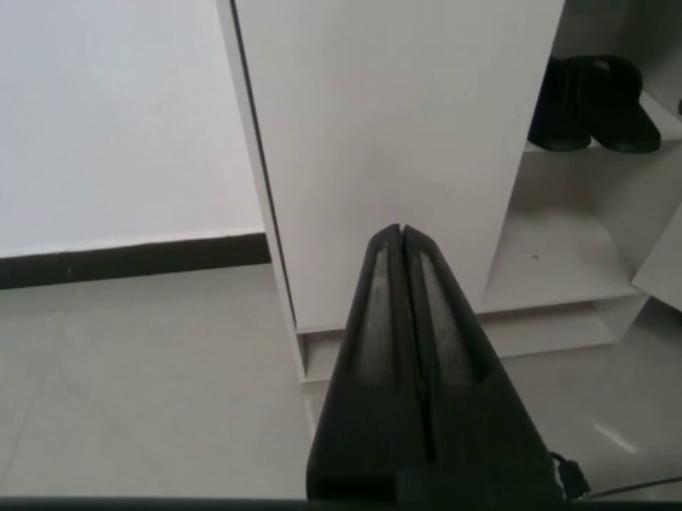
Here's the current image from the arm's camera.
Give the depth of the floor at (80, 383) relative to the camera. approximately 692 millimeters
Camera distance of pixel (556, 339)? approximately 708 millimeters
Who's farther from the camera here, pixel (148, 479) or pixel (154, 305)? pixel (154, 305)
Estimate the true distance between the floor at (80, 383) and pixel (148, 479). approximately 188 millimeters
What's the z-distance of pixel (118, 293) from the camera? approximately 785 millimeters
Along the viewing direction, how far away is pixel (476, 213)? approximately 473 millimeters
